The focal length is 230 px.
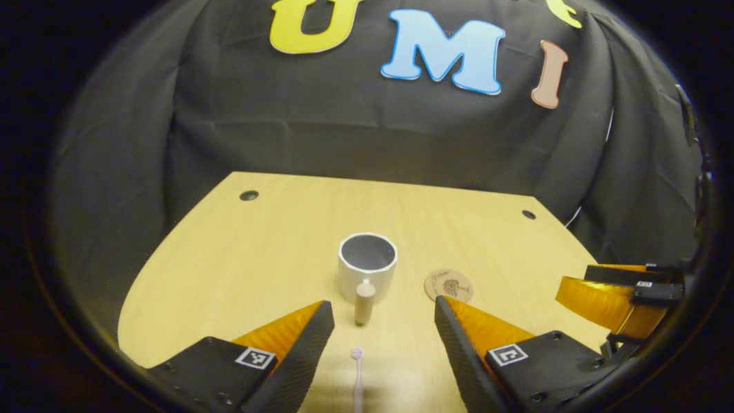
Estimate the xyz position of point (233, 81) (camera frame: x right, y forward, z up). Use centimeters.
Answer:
(-43.6, 50.7, 45.0)

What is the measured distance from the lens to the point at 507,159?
0.668m

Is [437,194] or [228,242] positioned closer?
[228,242]

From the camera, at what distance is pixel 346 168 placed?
27.79 inches

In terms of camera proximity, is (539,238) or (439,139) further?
(439,139)

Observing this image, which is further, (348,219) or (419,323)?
(348,219)

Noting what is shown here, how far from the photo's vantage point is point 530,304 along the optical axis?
30.7 centimetres

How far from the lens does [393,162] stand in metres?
0.694

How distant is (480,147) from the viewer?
654 millimetres

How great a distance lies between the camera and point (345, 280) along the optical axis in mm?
301

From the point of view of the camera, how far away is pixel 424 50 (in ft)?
1.549

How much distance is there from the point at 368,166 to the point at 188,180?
29.56 inches

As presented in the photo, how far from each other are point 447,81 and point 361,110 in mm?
287

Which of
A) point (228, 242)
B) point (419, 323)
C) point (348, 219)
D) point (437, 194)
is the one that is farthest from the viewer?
point (437, 194)

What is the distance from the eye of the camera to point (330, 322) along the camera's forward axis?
0.134 meters

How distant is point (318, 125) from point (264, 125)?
0.181 meters

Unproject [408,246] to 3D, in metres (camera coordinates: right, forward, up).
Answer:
(0.084, 0.444, -0.094)

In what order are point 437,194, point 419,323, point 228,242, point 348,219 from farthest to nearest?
point 437,194, point 348,219, point 228,242, point 419,323

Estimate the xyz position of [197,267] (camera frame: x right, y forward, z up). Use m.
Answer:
(-0.320, 0.311, -0.131)

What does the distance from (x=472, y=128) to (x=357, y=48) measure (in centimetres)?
45.6

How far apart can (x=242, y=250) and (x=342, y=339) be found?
0.263m

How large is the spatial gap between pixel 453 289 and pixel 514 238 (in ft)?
0.941

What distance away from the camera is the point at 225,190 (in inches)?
22.28
